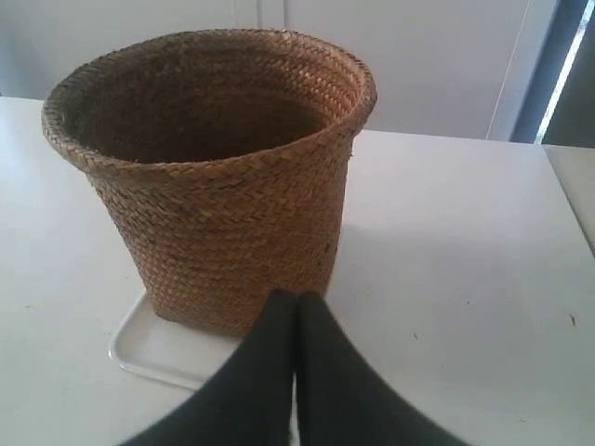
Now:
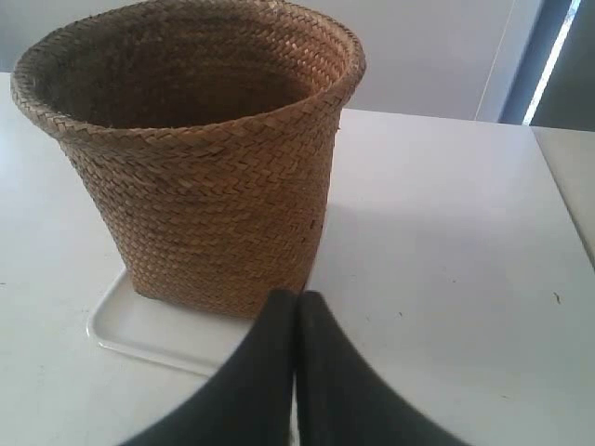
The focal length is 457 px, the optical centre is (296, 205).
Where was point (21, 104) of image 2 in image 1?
[52, 140]
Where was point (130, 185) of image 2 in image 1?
[153, 214]
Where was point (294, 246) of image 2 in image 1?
[309, 270]
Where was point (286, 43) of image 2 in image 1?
[300, 72]
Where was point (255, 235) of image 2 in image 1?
[271, 260]
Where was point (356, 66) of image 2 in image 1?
[367, 97]
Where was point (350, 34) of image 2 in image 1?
[361, 65]
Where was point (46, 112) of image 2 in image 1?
[76, 148]
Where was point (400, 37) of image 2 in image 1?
[410, 57]
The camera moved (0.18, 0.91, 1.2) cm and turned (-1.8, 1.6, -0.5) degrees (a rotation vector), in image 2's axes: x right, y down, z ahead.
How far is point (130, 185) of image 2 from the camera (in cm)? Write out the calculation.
Same point in image 1: (153, 214)
Lens distortion: small
With the camera's turn undone = (153, 214) rotated by (1.8, -1.6, 0.5) degrees = (139, 198)
Shift in y = 198 - 185 = 13 px
Pixels from centre = 198 - 205 = -7 px
Depth = (focal length · move down - pixels from centre · move ahead) / shift = (457 · 0.91 - (-7) · 1.2) / 13 = (415.87 - (-8.4)) / 13 = 424.27 / 13 = 32.6 cm
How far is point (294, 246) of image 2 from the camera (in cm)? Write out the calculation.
Same point in image 1: (309, 270)
Lens distortion: small
With the camera's turn undone = (309, 270) rotated by (1.8, -1.6, 0.5) degrees = (296, 255)
Shift in y = 255 - 246 = 9 px, too small to triangulate
Depth by eye ≈ 39.8 cm
